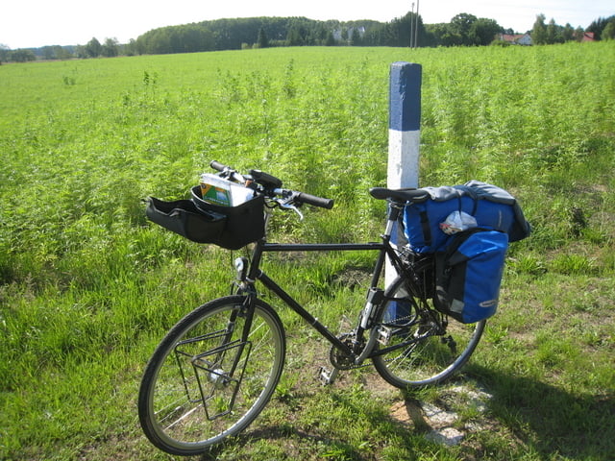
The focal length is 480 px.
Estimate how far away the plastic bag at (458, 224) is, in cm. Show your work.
Edges: (440, 228), (475, 218)
Actual span ≈ 20.6 cm
Span in the image = √((475 - 440)² + (228 - 218)²) = 36 px
Depth = focal length · actual span / span in the image = 480 · 20.6 / 36 = 274.7 cm
